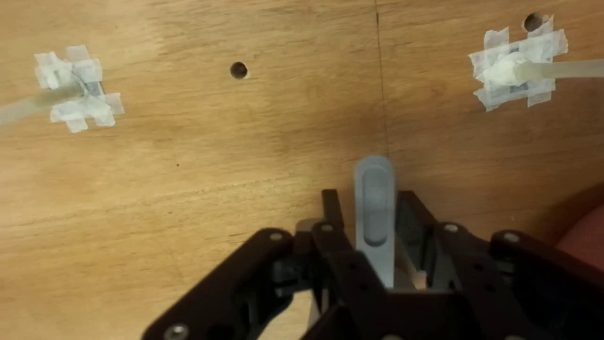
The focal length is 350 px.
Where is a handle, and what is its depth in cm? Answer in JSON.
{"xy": [375, 212], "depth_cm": 16.6}
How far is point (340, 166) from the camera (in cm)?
22.1
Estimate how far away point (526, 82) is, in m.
0.194
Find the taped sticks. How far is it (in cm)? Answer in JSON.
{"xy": [561, 71], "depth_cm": 15.8}
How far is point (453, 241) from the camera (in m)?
0.117
